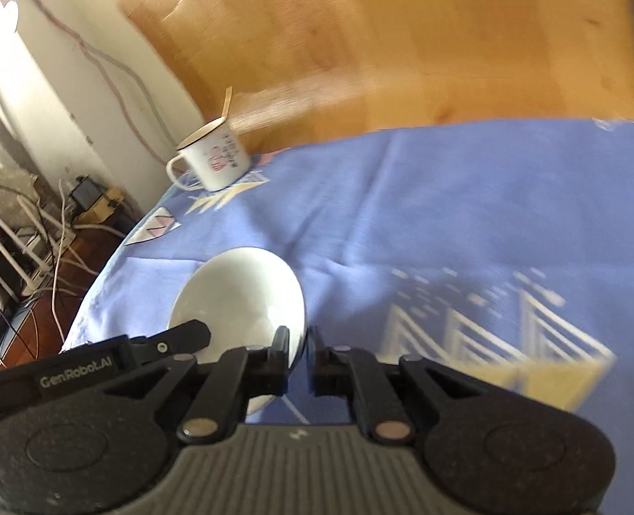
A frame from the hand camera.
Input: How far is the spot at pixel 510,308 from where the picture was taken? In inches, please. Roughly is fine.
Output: It's 7 in away.
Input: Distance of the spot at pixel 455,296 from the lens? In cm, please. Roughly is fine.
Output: About 19 cm from the camera.
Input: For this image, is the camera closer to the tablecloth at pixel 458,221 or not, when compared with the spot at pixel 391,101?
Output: Yep
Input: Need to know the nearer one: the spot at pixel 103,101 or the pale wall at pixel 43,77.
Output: That would be the pale wall at pixel 43,77.
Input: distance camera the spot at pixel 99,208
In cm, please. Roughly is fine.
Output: About 54 cm from the camera.
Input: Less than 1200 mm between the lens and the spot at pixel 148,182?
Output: Yep
